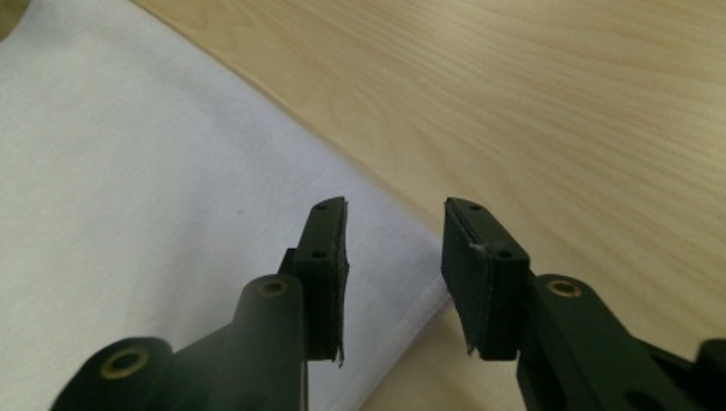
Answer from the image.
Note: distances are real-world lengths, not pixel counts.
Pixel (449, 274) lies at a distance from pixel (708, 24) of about 20.2 cm.
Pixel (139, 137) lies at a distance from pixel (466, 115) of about 18.4 cm.
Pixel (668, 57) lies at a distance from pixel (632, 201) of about 8.5 cm.
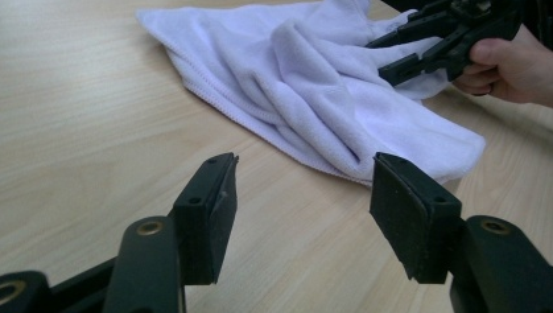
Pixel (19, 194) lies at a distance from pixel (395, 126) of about 24.3 cm.
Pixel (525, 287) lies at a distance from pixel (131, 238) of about 7.7 cm.
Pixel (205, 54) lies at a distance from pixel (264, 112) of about 7.0 cm.
